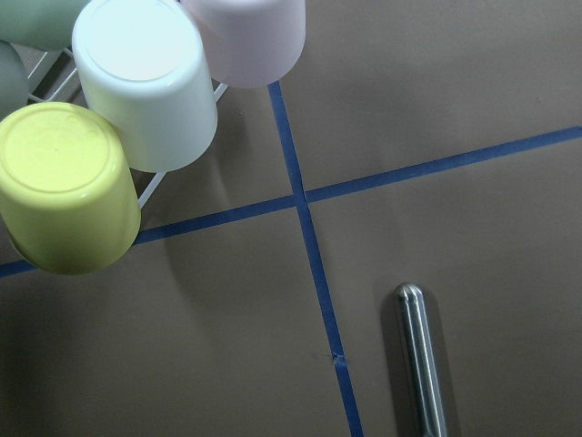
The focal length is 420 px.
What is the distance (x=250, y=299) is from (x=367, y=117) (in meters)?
0.174

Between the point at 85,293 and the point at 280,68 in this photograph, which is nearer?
the point at 280,68

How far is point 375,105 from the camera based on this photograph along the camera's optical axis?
0.339 meters

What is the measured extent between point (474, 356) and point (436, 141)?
17.6cm

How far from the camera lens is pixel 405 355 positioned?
1.097ft

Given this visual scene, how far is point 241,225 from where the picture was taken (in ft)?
1.120

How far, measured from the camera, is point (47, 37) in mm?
256

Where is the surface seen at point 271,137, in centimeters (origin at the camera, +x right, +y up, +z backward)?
(-1.6, 6.7, -34.0)

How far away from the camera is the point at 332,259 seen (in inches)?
13.43

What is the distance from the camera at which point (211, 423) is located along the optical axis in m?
0.344

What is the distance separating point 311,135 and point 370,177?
0.059 meters

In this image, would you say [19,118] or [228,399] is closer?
[19,118]

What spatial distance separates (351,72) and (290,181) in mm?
100

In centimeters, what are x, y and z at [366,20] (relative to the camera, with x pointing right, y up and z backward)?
(6.0, 16.0, -33.8)

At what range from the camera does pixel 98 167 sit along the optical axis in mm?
197

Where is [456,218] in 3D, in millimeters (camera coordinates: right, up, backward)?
(132, 2, -340)

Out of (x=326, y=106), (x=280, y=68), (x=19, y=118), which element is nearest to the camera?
(x=19, y=118)

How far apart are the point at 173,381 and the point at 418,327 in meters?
0.201

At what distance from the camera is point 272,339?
34.2cm

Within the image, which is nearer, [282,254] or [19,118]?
[19,118]

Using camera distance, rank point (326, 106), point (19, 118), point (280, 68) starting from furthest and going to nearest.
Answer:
point (326, 106) > point (280, 68) > point (19, 118)

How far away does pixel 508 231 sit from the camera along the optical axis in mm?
340

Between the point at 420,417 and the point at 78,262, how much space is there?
0.271 metres
